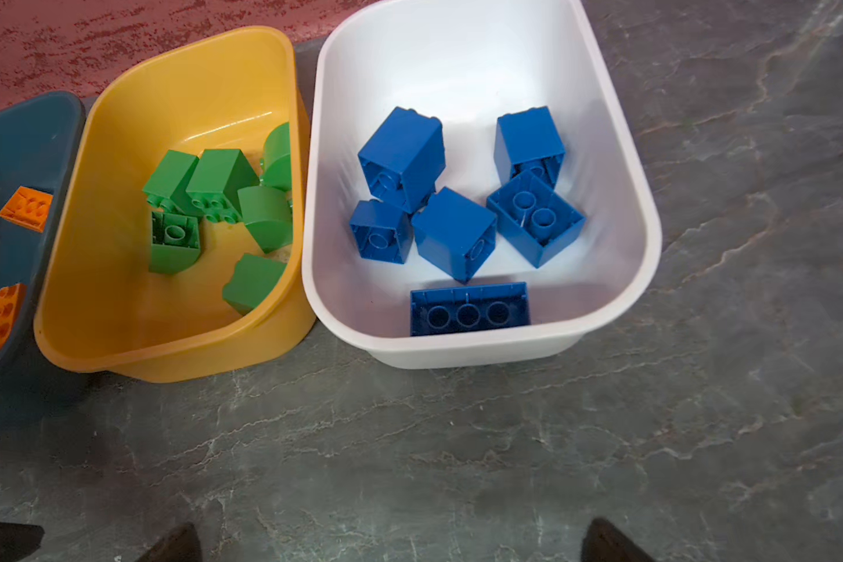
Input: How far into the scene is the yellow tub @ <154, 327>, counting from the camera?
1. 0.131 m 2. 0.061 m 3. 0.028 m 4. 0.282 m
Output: 4
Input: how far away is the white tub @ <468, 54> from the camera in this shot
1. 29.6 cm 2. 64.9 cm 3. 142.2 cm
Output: 1
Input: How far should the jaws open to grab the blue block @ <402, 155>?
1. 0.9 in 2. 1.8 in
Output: 2
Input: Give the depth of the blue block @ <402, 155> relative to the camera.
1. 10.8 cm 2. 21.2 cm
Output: 2
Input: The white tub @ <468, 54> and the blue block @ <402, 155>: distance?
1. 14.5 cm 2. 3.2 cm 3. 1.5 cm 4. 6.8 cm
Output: 1
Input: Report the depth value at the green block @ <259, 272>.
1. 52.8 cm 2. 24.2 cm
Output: 2
